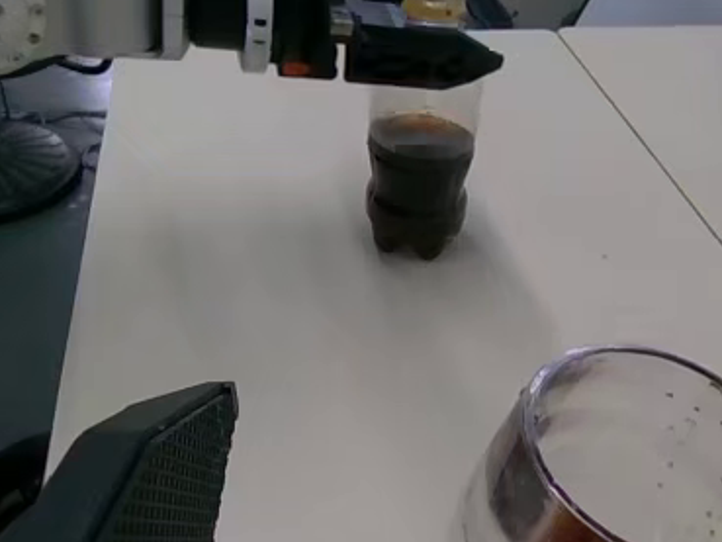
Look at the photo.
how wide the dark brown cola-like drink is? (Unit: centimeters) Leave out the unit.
5.1
